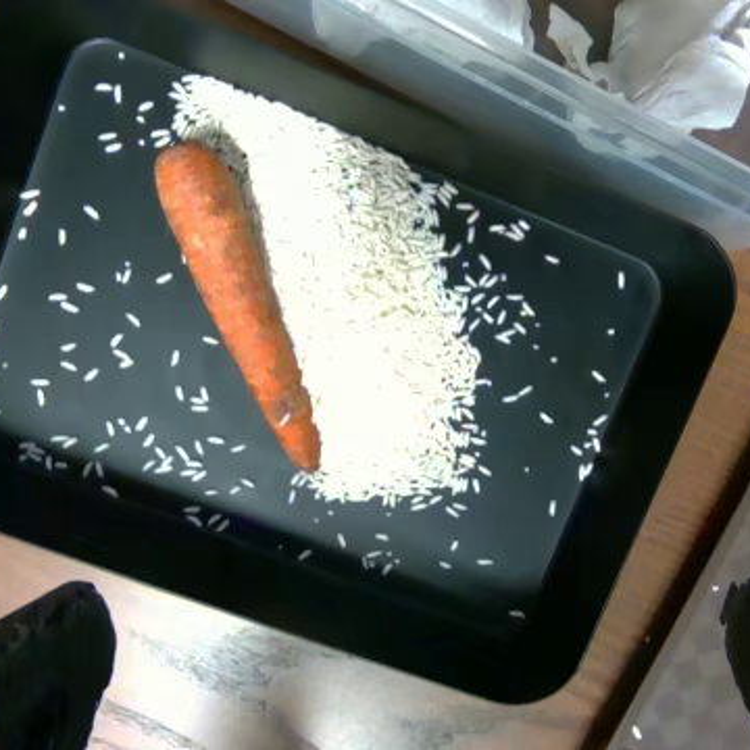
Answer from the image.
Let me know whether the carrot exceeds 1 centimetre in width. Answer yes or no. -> Yes.
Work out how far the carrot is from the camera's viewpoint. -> In this image, the depth of the carrot is roughly 23.6 centimetres.
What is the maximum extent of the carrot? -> Taking its longest dimension, the carrot measures about 12.7 centimetres.
